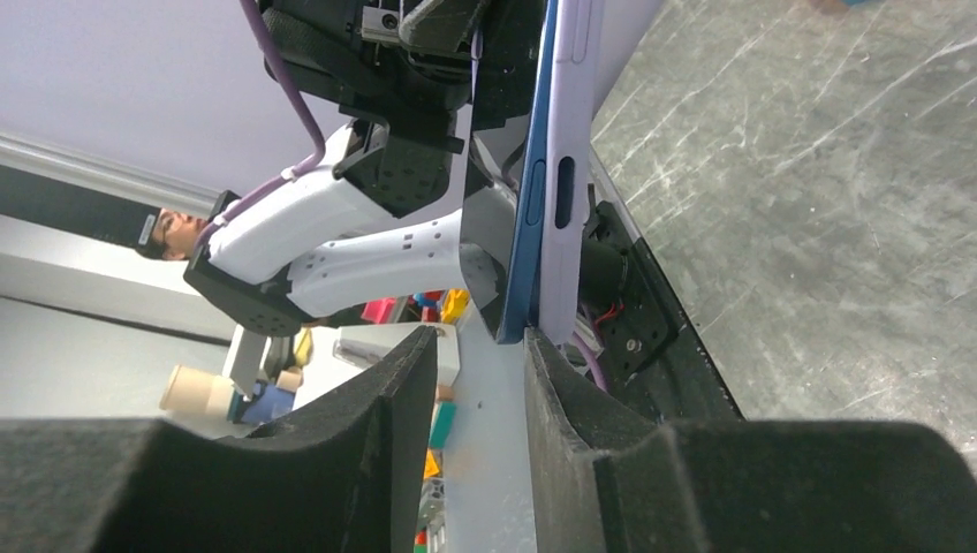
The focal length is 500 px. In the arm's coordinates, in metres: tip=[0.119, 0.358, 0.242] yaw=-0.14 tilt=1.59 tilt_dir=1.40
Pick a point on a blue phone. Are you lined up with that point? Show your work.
Blue phone: at (520, 311)
Spot straight below the gripper: (940, 468)
Offset right in the picture ≈ 0.010 m (measured in the arm's xy plane; from this camera angle, the point appears left of the landing spot)
Offset up in the picture ≈ 0.005 m
Picture right, in the arm's axes = (cos(yaw), sin(yaw)) = (cos(-0.14), sin(-0.14)) = (0.990, -0.140)
Picture up, in the arm's axes = (-sin(yaw), cos(yaw)) = (0.140, 0.990)
Move = offset right × picture right + offset up × picture up = 0.010 × (0.990, -0.140) + 0.005 × (0.140, 0.990) = (0.011, 0.004) m
New position = tip + move = (0.119, 0.358) + (0.011, 0.004) = (0.130, 0.362) m
Distance to move = √(0.011² + 0.004²) = 0.012 m
Lined up (within 0.02 m)? 0.012 < 0.02, so yes
